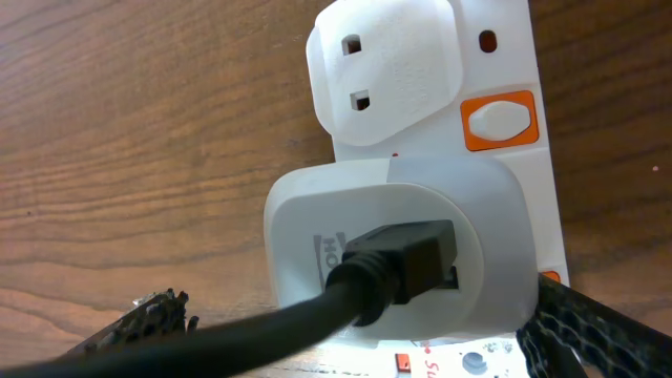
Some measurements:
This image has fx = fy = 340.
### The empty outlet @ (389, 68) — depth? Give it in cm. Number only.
10.5

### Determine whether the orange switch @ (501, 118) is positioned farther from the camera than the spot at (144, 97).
No.

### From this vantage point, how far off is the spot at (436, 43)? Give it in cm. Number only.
9.8

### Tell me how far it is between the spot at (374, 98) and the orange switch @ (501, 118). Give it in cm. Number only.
3.8

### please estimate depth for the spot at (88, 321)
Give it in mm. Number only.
215

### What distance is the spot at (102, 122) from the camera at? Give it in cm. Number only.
19.8

